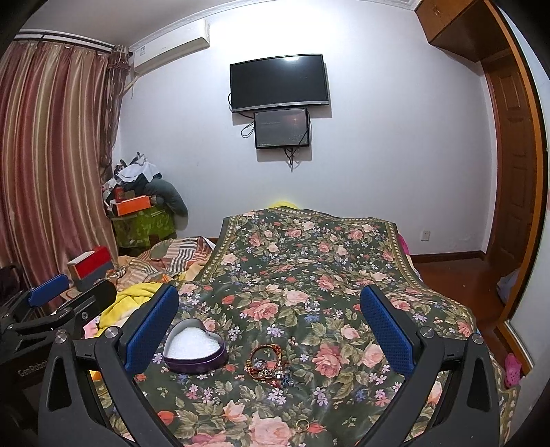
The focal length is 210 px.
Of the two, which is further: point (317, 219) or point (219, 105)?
point (219, 105)

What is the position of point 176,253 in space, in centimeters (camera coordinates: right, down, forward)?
(-52.6, 15.2, 114.6)

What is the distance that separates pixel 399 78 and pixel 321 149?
0.96 meters

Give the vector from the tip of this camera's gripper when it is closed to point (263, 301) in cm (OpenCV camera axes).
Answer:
(-0.9, 10.7, 26.7)

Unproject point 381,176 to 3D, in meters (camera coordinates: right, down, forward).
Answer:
(0.879, -0.396, 1.439)

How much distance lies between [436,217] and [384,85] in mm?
1184

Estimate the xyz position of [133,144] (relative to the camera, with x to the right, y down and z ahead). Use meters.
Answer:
(-1.383, -0.854, 1.750)

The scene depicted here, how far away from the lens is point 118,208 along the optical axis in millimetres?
1344

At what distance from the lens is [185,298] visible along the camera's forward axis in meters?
0.44

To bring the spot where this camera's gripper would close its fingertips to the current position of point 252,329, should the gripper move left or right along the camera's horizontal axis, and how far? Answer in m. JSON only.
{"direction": "left", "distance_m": 0.028}

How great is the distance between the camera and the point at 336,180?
1526 mm

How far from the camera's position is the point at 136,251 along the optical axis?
61.82 inches

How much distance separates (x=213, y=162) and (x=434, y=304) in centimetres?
171.8

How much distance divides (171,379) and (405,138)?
1.87 metres

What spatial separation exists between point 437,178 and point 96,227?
115.65 inches

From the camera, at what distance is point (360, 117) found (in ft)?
4.38

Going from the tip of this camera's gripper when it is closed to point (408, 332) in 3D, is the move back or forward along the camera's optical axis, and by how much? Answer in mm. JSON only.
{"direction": "back", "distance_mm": 64}

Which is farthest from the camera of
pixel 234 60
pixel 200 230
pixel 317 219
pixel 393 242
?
pixel 200 230

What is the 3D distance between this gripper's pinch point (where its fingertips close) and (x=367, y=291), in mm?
60

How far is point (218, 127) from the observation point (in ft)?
5.17

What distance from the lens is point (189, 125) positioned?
5.278 feet

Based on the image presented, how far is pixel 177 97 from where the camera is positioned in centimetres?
154.8

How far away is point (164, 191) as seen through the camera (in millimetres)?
1603

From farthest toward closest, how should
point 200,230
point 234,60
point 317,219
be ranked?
1. point 200,230
2. point 234,60
3. point 317,219

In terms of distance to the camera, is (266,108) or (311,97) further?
(266,108)

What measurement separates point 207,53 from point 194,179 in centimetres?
120.4
